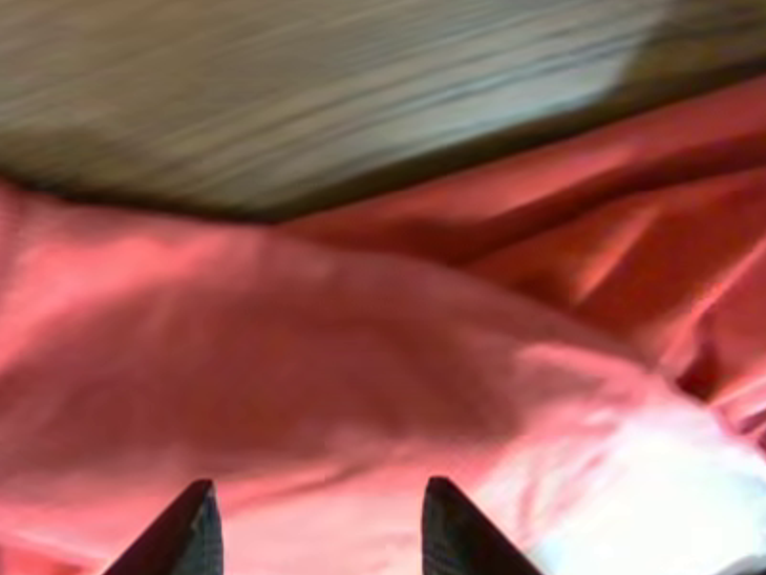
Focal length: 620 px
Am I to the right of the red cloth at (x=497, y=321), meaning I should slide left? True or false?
false
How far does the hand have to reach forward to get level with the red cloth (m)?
0.065 m
